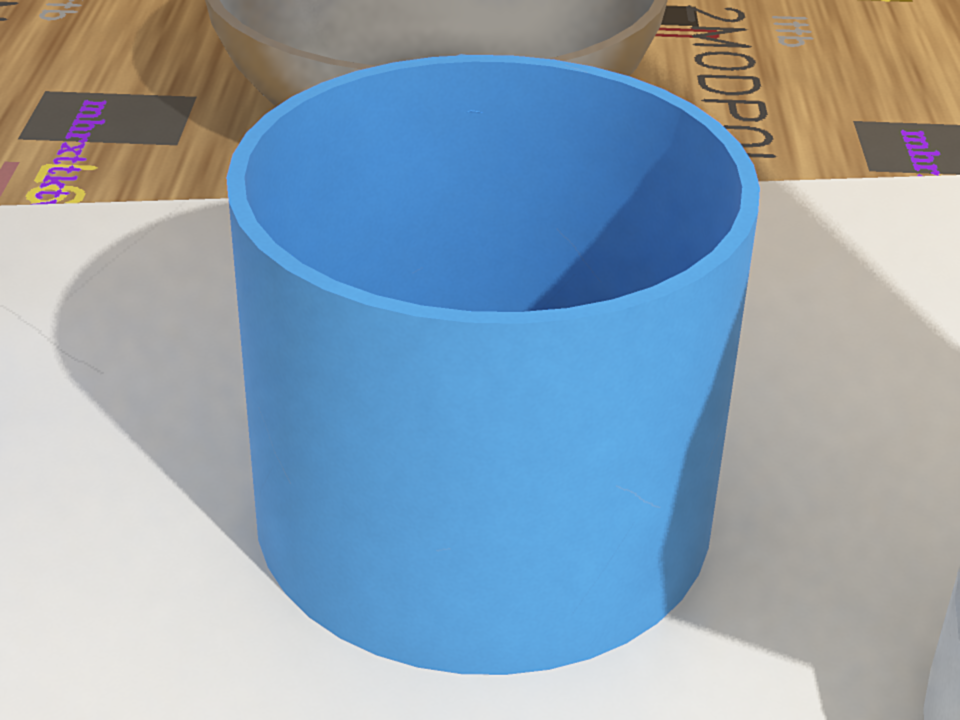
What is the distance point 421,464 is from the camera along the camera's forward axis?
0.824 feet

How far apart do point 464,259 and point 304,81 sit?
84mm

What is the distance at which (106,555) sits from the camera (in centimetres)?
30.1

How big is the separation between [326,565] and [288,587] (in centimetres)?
1.8

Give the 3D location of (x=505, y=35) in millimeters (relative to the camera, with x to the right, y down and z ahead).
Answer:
(8, -98, 474)

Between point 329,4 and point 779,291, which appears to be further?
point 329,4

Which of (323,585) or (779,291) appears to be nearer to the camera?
(323,585)

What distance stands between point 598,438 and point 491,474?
18mm

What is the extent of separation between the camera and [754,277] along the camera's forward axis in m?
0.384

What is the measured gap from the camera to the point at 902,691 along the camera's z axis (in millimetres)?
278

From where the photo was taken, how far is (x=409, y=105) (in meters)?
0.306

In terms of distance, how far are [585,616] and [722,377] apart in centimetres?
4.8

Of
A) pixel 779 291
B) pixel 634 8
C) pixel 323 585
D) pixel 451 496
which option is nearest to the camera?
pixel 451 496

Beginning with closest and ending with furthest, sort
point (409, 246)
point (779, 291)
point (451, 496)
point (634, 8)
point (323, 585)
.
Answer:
point (451, 496) < point (323, 585) < point (409, 246) < point (779, 291) < point (634, 8)

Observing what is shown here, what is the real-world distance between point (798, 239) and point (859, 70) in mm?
109

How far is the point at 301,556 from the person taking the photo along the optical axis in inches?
11.07

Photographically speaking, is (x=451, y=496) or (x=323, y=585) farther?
(x=323, y=585)

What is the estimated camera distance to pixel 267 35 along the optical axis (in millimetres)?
450

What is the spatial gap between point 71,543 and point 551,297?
111mm

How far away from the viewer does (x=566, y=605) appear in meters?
0.272

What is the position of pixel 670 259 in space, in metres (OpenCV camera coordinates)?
(0.037, -0.020, 0.308)

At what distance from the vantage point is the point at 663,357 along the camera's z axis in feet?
0.813

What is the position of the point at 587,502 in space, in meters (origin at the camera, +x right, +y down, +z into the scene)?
(0.018, 0.024, 0.258)
